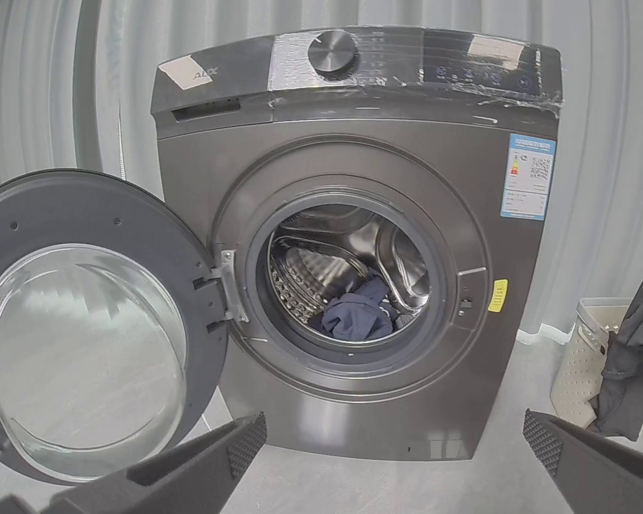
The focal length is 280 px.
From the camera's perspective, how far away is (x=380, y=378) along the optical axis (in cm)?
46.6

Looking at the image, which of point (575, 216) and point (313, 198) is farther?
point (575, 216)

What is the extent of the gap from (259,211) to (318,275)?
0.373 meters

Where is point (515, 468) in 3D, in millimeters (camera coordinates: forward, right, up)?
(452, 447, -524)

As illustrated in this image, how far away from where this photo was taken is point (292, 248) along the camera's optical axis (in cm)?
76.2

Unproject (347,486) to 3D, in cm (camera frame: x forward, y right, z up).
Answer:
(51.8, 3.2, -52.5)

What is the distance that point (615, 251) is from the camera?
28.17 inches

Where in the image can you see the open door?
[78,317]

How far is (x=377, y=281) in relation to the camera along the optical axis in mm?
691

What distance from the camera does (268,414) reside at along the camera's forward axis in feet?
1.897

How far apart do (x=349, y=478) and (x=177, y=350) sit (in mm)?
482

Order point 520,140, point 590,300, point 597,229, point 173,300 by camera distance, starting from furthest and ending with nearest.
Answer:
point 597,229 > point 590,300 > point 173,300 > point 520,140

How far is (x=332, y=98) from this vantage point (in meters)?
0.324

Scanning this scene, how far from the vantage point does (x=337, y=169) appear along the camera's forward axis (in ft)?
1.208

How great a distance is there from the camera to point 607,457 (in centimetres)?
3.6

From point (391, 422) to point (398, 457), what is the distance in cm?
14.4

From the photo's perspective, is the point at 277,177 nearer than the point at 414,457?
Yes

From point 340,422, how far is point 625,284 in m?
1.340

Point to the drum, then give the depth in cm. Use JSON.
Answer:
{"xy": [347, 283], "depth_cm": 74.4}
